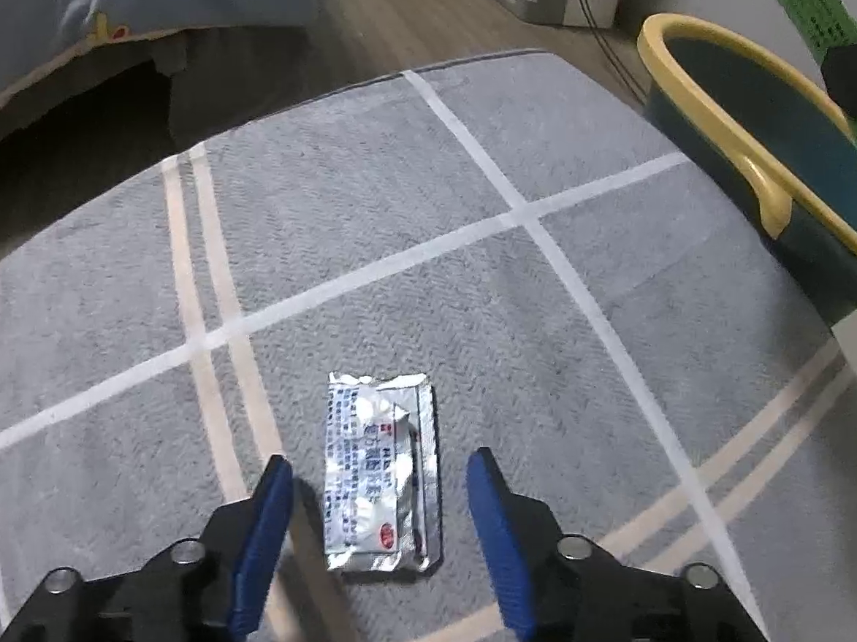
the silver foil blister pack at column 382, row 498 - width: 3 cm
